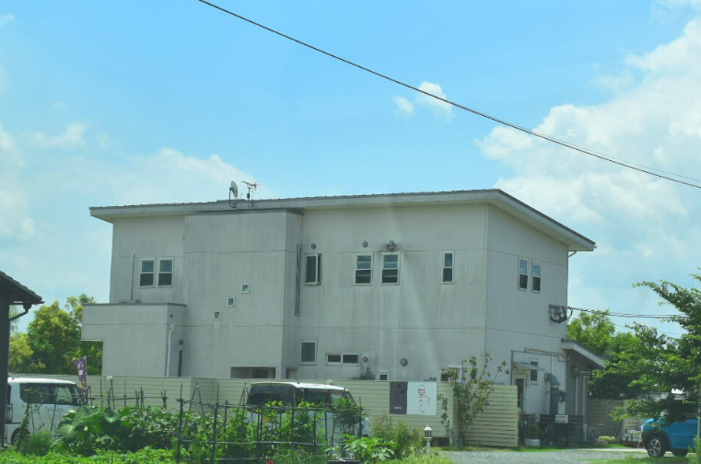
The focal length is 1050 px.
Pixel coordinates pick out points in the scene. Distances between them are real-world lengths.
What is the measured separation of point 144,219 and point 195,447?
76.3 feet

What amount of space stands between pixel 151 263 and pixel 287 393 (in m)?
15.5

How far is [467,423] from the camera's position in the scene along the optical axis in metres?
32.1

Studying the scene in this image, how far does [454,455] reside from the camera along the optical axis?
27.5m

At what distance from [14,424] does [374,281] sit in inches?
563

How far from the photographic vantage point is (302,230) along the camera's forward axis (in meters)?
37.9

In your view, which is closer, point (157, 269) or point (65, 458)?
point (65, 458)

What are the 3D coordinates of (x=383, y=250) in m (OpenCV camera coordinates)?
(1.16, 0.66, 36.30)

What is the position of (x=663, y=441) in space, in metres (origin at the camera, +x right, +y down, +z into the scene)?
(8.66, 5.79, 28.20)

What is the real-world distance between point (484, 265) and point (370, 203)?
4.67 metres

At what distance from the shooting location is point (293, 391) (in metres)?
26.3

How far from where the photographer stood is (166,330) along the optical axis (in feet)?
125

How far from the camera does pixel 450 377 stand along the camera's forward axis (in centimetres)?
3347

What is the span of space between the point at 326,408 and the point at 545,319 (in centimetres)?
1842

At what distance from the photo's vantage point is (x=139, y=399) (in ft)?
75.1

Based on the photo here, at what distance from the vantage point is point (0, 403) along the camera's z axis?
25572mm

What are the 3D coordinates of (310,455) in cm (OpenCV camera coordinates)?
(-71, 398, 1858)

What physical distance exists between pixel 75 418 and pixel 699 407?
14.2 meters

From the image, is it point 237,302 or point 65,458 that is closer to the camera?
point 65,458

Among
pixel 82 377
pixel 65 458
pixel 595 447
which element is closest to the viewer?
pixel 65 458

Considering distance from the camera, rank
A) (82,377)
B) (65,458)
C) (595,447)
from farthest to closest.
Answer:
(595,447), (82,377), (65,458)

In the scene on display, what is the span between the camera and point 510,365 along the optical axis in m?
35.1

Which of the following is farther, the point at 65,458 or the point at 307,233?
the point at 307,233
